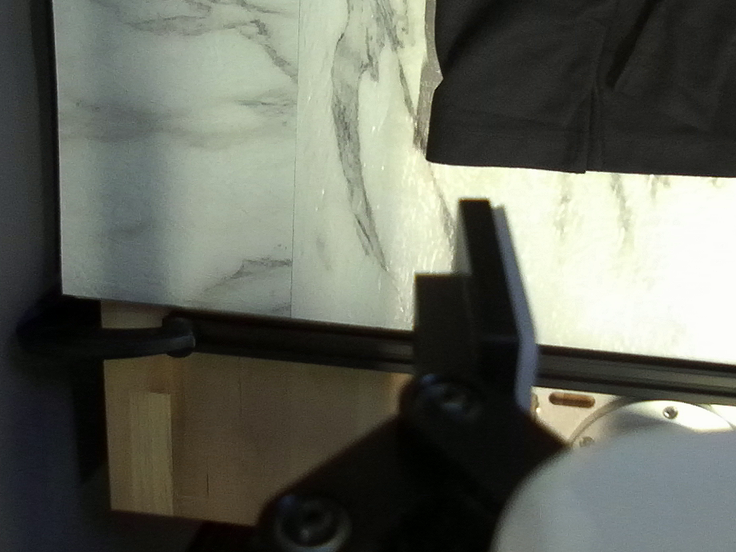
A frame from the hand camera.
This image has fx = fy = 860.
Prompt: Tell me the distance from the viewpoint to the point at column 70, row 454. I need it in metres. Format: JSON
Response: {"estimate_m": 0.641}

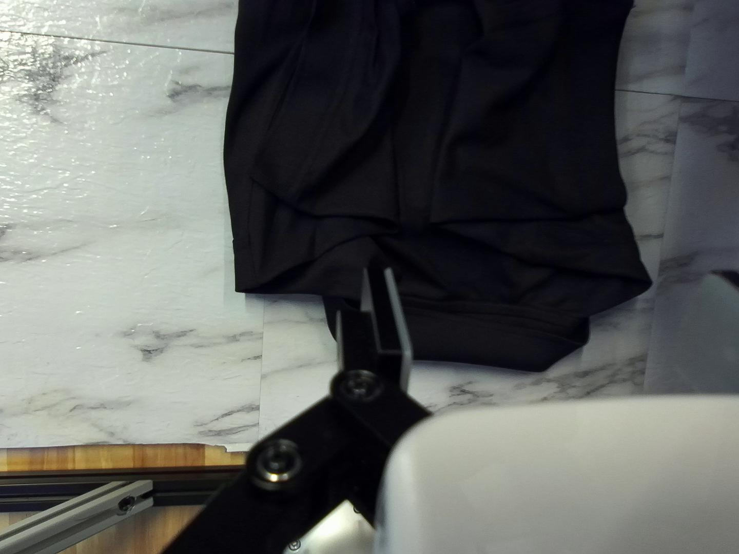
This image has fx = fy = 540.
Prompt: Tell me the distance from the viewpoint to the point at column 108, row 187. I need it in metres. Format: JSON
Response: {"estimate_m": 0.342}

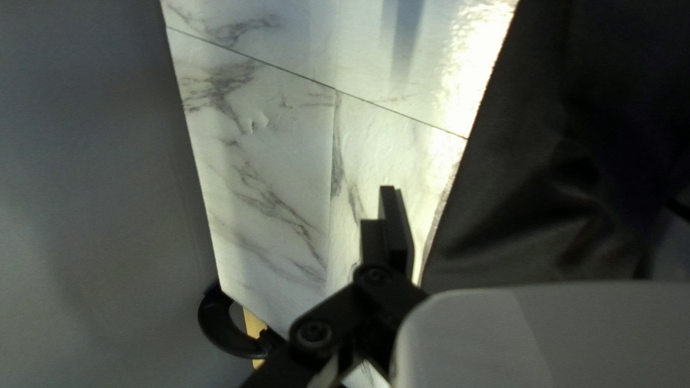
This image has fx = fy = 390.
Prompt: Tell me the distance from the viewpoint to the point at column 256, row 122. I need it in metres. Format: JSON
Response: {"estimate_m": 0.275}

